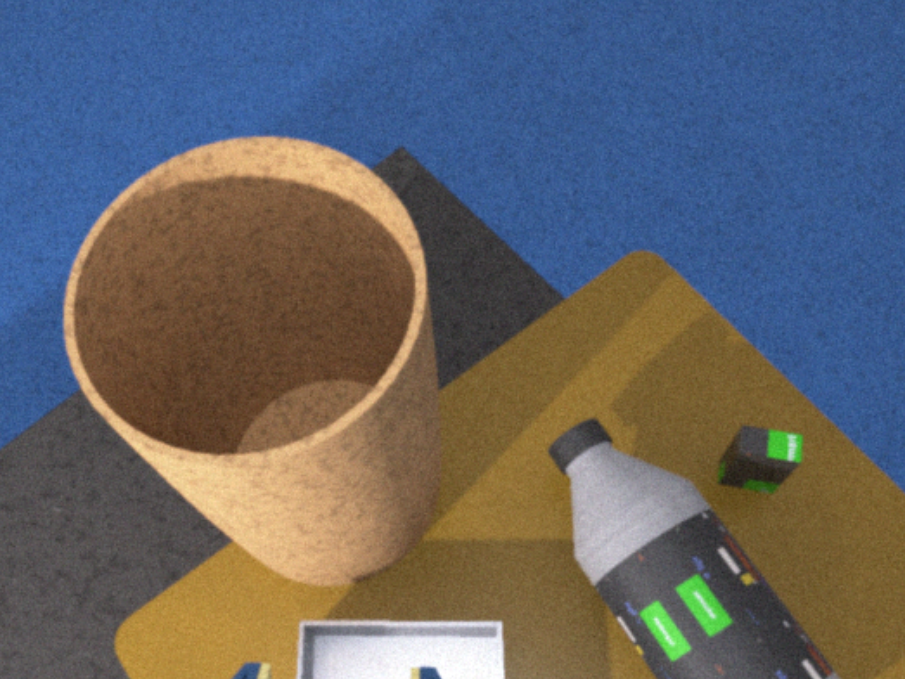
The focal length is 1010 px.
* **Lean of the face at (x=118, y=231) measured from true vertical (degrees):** 0
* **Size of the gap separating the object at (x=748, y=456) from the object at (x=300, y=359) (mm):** 140
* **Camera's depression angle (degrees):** 65
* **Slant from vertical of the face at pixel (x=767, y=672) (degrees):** 89
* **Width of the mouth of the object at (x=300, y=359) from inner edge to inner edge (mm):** 120
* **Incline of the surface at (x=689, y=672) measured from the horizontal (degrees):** 49
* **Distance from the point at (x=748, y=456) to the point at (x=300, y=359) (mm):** 230
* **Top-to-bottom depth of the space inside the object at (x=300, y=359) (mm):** 217
